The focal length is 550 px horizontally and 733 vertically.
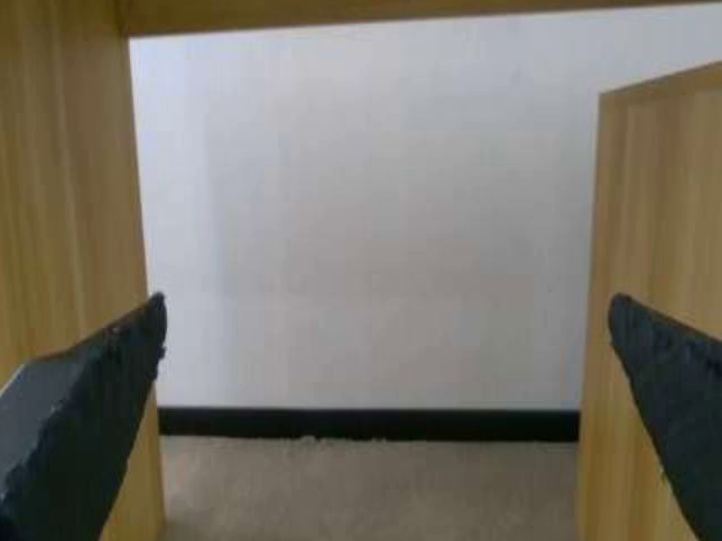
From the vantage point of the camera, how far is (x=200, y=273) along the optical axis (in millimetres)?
1034

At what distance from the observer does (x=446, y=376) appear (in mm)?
1010

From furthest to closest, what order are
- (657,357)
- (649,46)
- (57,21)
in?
(649,46), (57,21), (657,357)

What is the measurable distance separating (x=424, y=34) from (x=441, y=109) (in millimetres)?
97

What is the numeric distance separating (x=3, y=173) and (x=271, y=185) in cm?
52.8

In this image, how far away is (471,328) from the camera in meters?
0.995

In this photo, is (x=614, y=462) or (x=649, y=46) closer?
(x=614, y=462)

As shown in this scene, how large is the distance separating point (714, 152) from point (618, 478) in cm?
29.5

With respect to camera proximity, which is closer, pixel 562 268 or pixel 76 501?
pixel 76 501

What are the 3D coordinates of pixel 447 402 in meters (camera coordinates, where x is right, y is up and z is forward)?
(0.161, -0.187, 1.016)

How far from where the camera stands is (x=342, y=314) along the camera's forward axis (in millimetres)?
1015

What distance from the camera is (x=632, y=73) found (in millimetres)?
917

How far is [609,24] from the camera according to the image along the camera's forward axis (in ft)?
2.997

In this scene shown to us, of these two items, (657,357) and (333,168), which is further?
(333,168)

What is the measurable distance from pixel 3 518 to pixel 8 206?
533 millimetres

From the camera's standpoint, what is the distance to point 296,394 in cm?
104.3

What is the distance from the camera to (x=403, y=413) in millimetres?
1021

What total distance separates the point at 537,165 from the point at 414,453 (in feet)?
1.416

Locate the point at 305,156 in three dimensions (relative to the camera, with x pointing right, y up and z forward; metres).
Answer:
(-0.101, 0.152, 0.987)

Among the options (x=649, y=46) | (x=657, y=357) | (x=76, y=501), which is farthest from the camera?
(x=649, y=46)

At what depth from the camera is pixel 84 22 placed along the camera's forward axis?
639 mm

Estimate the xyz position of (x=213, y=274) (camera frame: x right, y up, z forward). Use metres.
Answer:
(-0.282, -0.007, 1.031)

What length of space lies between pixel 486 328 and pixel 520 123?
273 mm
